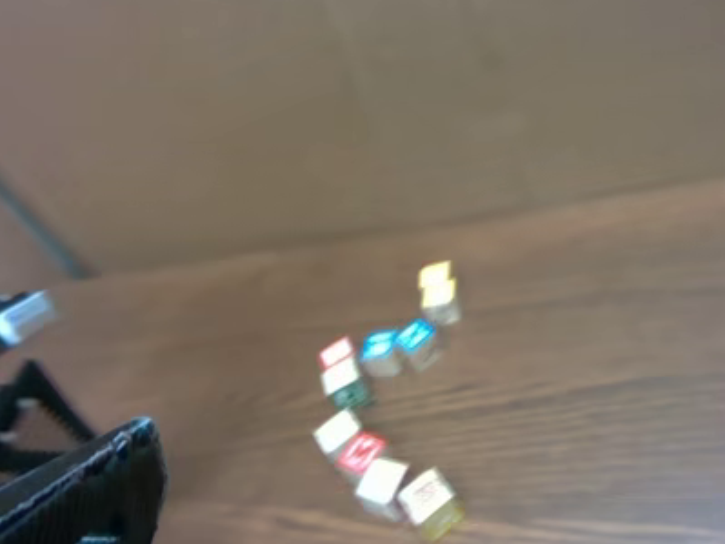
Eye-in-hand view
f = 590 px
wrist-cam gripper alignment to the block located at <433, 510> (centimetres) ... 1 left, 27 down
